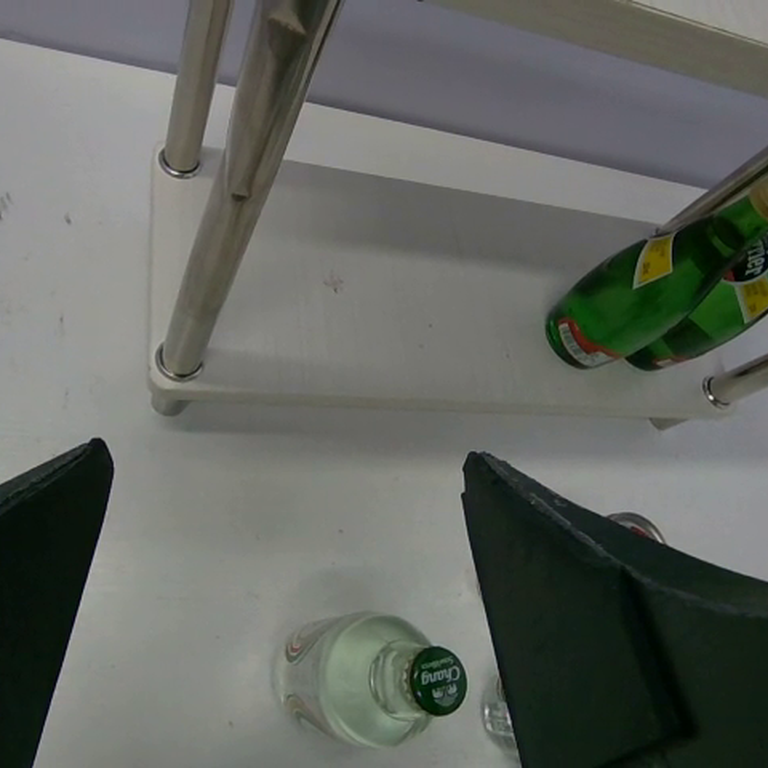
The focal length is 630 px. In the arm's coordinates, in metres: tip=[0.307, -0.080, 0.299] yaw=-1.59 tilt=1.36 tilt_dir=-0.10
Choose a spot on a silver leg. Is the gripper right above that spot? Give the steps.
Silver leg: pixel (189, 71)
Going straight down, the gripper lands at: (154, 606)
Gap right in the image ≈ -0.031 m (measured in the arm's xy plane; from this camera angle, the point appears right of the landing spot)
Gap up in the image ≈ 0.292 m
Image right, in the arm's axes = (cos(yaw), sin(yaw)) = (cos(-1.59), sin(-1.59)) = (-0.019, -1.000)
Image up, in the arm's axes = (-sin(yaw), cos(yaw)) = (1.000, -0.019)
Move = gap right · image right + gap up · image up = -0.031 · (-0.019, -1.000) + 0.292 · (1.000, -0.019) = (0.293, 0.025) m
New position = tip + move = (0.307, -0.080) + (0.293, 0.025) = (0.600, -0.055) m
Distance to move = √(0.293² + 0.025²) = 0.294 m
Lined up (within 0.02 m)? 0.294 ≥ 0.02, so no
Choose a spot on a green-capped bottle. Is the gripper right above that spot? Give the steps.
Green-capped bottle: pixel (629, 300)
Going straight down, the gripper lands at: (154, 606)
Gap right in the image ≈ 0.281 m
Gap up in the image ≈ 0.196 m
Image right, in the arm's axes = (cos(yaw), sin(yaw)) = (cos(-1.59), sin(-1.59)) = (-0.019, -1.000)
Image up, in the arm's axes = (-sin(yaw), cos(yaw)) = (1.000, -0.019)
Move = gap right · image right + gap up · image up = 0.281 · (-0.019, -1.000) + 0.196 · (1.000, -0.019) = (0.191, -0.285) m
New position = tip + move = (0.307, -0.080) + (0.191, -0.285) = (0.498, -0.365) m
Distance to move = √(0.191² + (-0.285)²) = 0.343 m
Lined up (within 0.02 m)? 0.343 ≥ 0.02, so no
